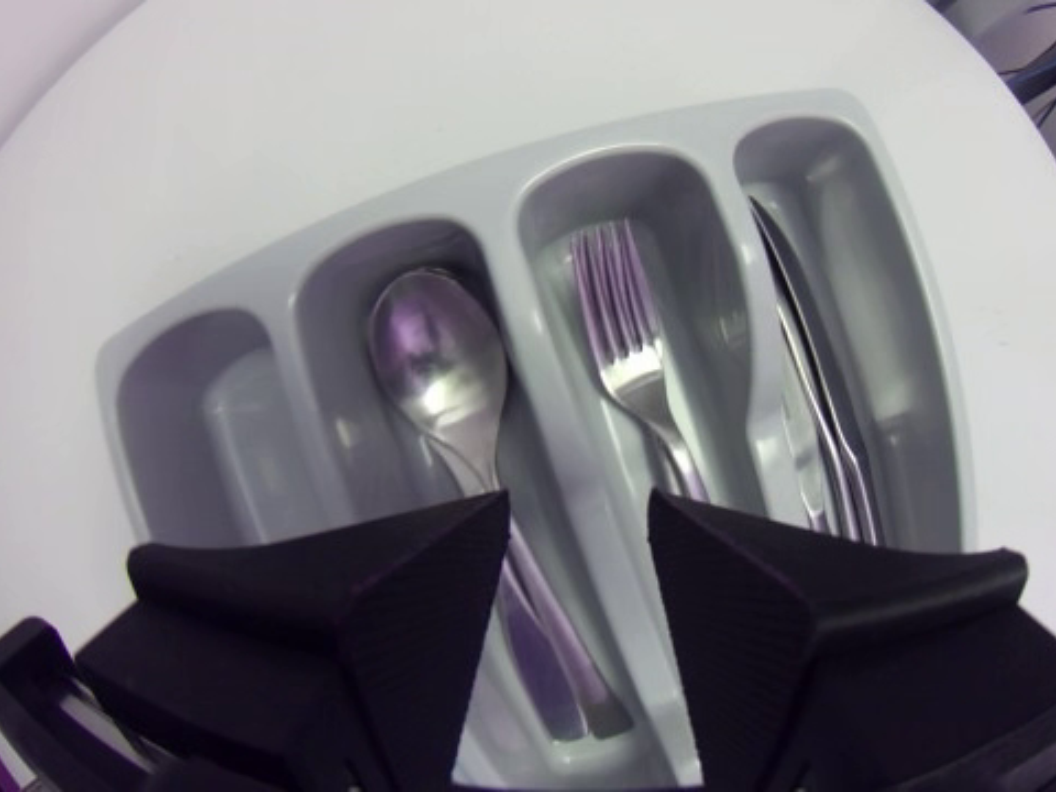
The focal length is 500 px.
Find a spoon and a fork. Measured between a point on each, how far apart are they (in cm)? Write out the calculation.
Spoon: at (436, 342), depth ≈ 15.1 cm
Fork: at (617, 300), depth ≈ 16.9 cm
Gap across the image ≈ 5.9 cm
Depth gap = 16.9 - 15.1 = 1.8 cm
Straight-line distance = sqrt(gap across the image^2 + depth gap^2) = sqrt(5.9^2 + 1.8^2) = 6.2 cm
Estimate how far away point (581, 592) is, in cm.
17.6
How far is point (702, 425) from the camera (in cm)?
18.2
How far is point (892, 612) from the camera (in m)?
0.044
